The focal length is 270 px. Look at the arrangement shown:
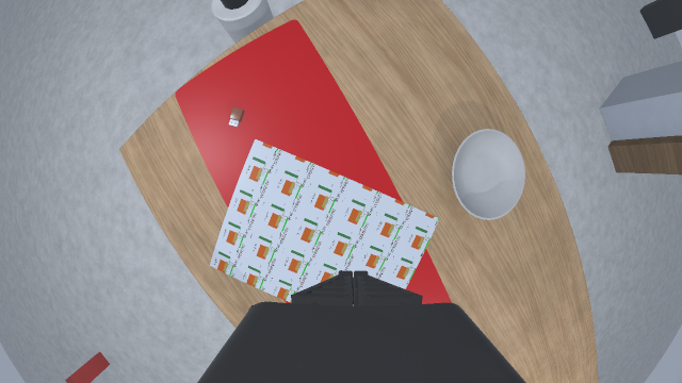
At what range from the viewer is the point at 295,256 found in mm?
392

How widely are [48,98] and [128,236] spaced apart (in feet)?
3.746

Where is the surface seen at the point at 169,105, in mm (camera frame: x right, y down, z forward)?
(-277, -139, 371)

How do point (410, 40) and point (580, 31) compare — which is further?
point (580, 31)

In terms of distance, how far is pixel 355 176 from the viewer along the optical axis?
38.7 cm

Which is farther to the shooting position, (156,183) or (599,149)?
(599,149)

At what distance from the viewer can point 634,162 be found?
2.927 ft

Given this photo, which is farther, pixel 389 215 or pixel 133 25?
pixel 133 25

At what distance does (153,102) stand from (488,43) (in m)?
1.527

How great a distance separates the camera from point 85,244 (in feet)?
3.288

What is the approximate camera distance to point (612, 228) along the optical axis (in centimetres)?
109.5

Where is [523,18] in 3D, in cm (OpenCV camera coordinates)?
(94.3, -89.3, 99.8)

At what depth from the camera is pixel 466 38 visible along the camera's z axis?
37.9cm

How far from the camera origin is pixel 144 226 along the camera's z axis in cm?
100.9

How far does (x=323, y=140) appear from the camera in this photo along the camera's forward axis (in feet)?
1.255

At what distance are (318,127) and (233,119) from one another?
12.4 centimetres

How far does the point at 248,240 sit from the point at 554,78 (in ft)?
5.022
